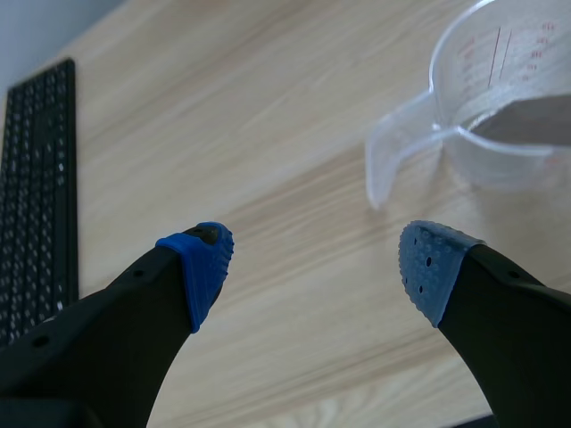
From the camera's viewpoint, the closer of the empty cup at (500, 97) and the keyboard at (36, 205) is the empty cup.
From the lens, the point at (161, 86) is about 15.8 inches away.
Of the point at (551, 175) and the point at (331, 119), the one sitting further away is the point at (331, 119).
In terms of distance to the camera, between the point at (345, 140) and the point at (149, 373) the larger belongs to the point at (345, 140).
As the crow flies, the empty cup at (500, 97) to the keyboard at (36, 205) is 18.7 inches.
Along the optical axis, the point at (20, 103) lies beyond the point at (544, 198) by 10.3 inches.
